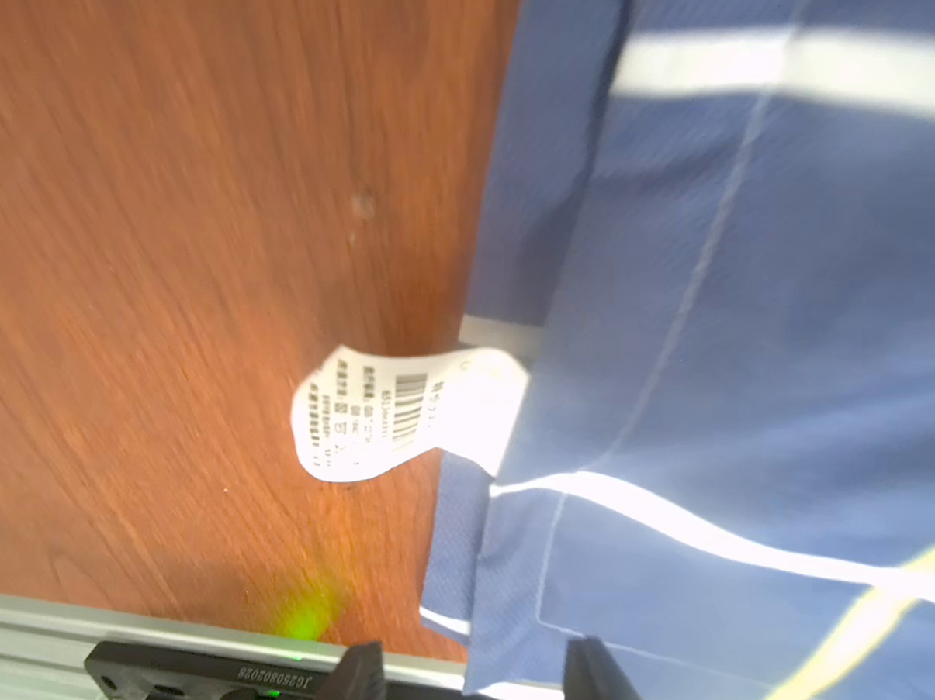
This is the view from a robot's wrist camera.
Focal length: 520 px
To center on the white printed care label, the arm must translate left.
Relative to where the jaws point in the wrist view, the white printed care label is 2 centimeters up.
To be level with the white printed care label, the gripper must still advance 4 centimeters.
